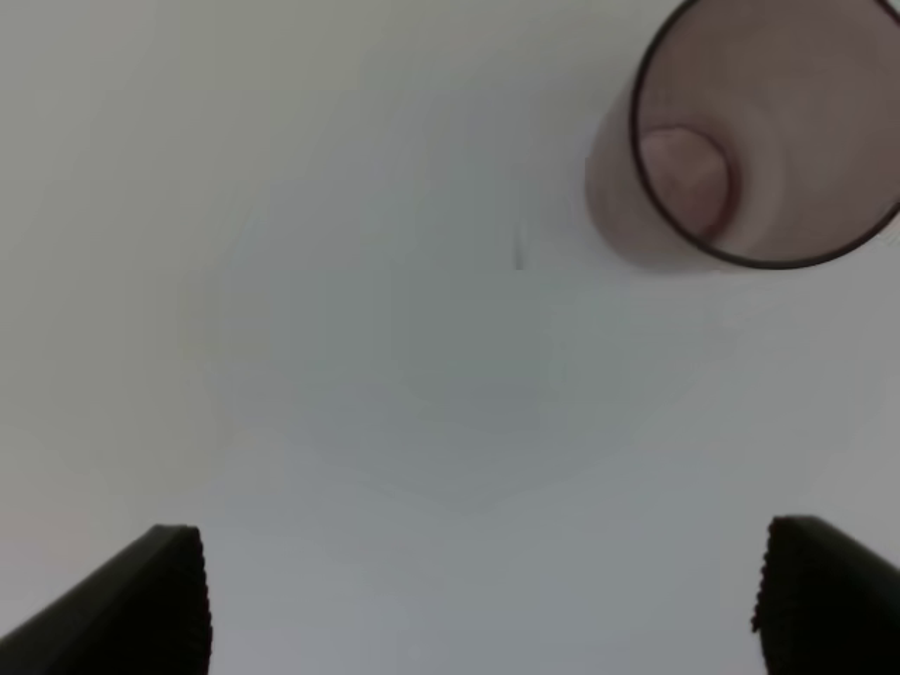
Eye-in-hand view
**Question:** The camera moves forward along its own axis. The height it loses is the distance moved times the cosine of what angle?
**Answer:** 1°

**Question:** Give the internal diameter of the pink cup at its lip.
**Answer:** 6.0 centimeters

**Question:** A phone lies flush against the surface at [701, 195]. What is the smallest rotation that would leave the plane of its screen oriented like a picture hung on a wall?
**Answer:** 86°

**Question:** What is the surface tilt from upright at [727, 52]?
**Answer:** 0°

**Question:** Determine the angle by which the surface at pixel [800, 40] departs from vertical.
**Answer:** 7°

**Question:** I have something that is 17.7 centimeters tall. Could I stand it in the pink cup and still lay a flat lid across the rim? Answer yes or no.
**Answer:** no

